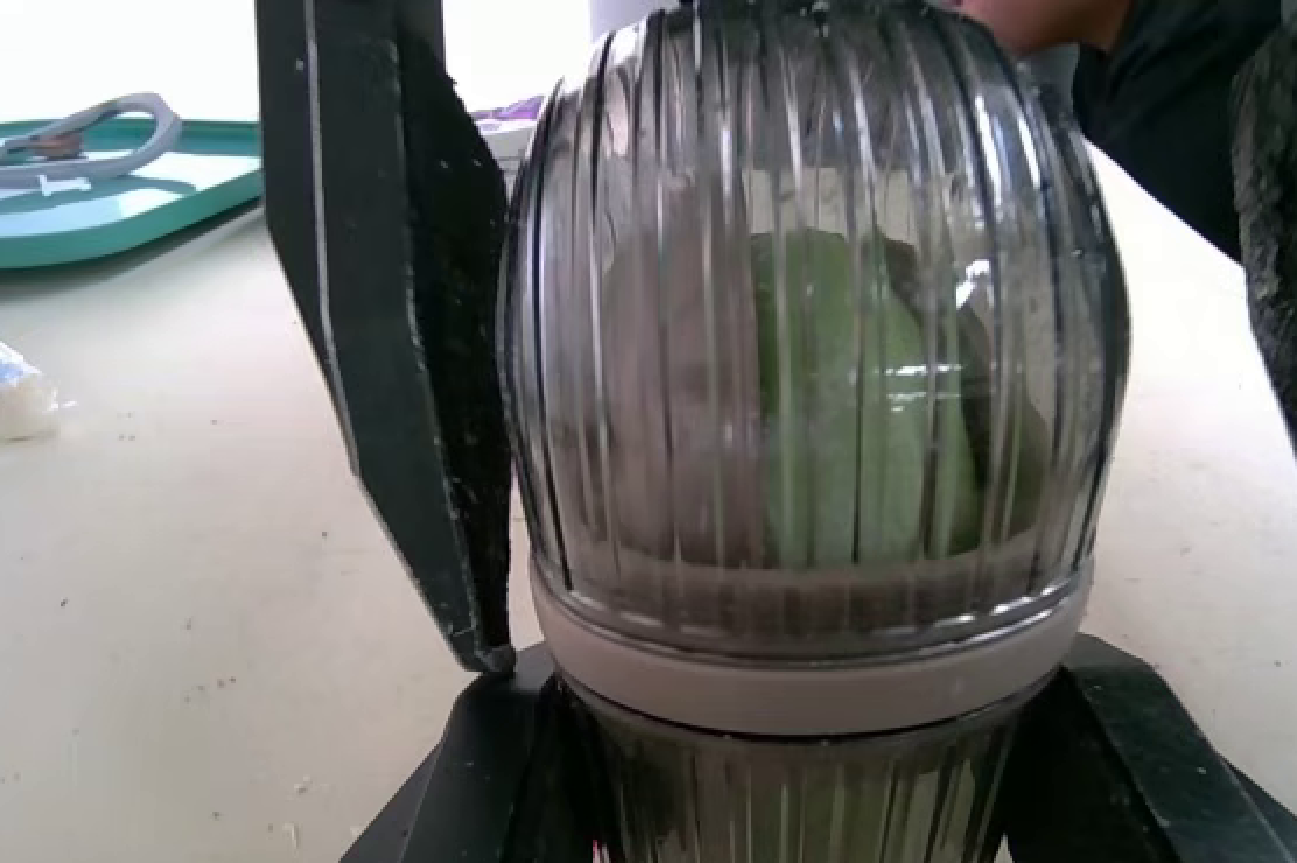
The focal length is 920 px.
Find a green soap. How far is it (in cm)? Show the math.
Pixel: (847, 437)
Endpoints: (762, 402), (960, 392)
Apparent size = √((960 − 762)² + (402 − 392)²) = 198 px
Physical size ≈ 1.3 cm
Distance from the camera = focal length × physical size / apparent size = 920 × 1.3 / 198 = 6.0 cm
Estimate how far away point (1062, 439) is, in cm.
6.1
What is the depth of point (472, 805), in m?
0.06
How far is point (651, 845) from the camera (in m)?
0.08
